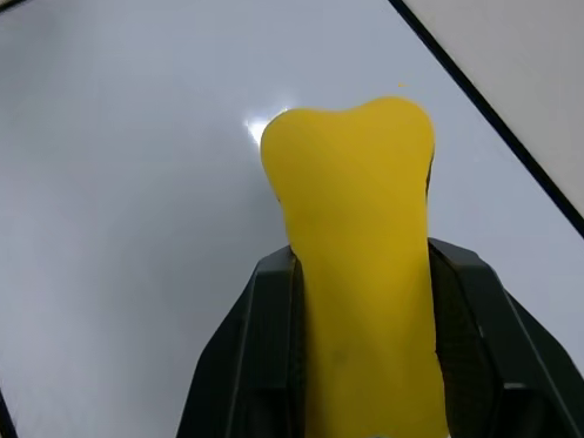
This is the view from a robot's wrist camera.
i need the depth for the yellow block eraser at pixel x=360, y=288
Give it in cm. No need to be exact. 8 centimetres
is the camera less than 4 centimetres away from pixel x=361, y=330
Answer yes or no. No
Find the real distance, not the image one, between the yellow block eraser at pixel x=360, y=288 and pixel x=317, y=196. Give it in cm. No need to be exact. 2 centimetres
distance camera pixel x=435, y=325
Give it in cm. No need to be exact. 8 centimetres
